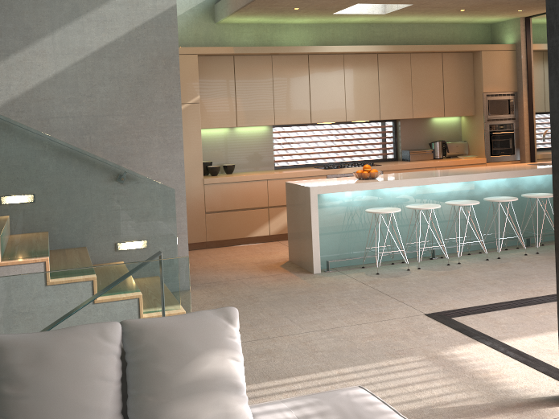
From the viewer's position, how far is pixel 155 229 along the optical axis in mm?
5565

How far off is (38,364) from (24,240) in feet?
9.23

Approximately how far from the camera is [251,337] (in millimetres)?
5454

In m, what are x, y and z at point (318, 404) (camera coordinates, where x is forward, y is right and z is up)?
(3.15, 0.17, -0.83)

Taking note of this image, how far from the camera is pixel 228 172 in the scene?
9.58m

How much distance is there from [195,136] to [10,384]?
6516mm

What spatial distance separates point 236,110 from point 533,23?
519 cm

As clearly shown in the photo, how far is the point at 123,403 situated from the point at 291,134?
7.55 meters

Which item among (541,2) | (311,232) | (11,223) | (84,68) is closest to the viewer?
(11,223)

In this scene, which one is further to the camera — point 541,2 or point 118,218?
point 541,2

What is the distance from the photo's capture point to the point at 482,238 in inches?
302

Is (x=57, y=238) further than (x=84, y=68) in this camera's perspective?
No

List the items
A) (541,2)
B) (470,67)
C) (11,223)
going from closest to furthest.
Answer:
(11,223), (541,2), (470,67)

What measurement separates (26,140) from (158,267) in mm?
2289

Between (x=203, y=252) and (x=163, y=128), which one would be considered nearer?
(x=163, y=128)

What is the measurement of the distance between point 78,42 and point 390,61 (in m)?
4.90

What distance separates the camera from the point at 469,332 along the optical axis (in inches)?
207

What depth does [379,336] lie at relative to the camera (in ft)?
17.4

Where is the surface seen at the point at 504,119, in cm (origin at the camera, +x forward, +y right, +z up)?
(1036, 334, 133)

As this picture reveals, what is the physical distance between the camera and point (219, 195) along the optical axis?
30.0 ft

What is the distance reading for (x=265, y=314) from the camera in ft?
19.9

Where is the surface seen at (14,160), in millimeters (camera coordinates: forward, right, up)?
(5193, -1918, 359)

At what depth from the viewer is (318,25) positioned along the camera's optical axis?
9963mm
